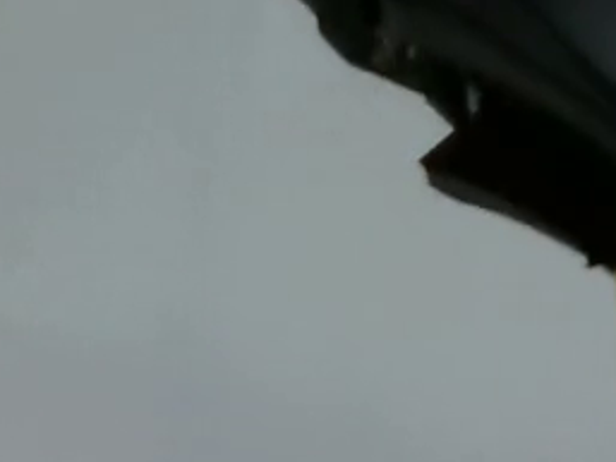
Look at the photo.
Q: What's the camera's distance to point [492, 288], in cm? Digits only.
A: 68.6
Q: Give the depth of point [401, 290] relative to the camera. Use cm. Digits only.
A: 71.7
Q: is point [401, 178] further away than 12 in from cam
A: yes
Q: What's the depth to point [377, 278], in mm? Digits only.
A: 725
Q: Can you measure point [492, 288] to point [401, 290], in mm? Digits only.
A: 51
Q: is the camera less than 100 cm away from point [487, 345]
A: yes
